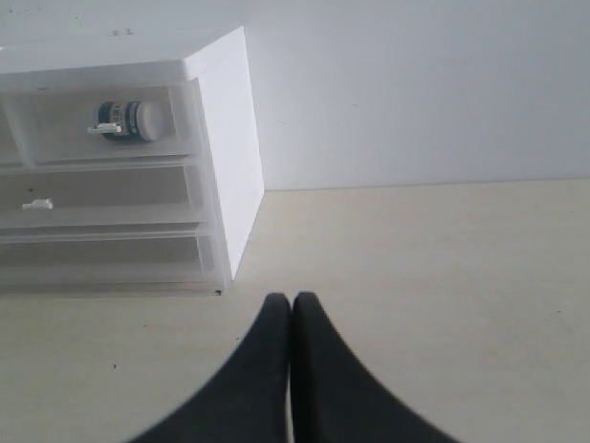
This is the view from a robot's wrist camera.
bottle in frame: Yes
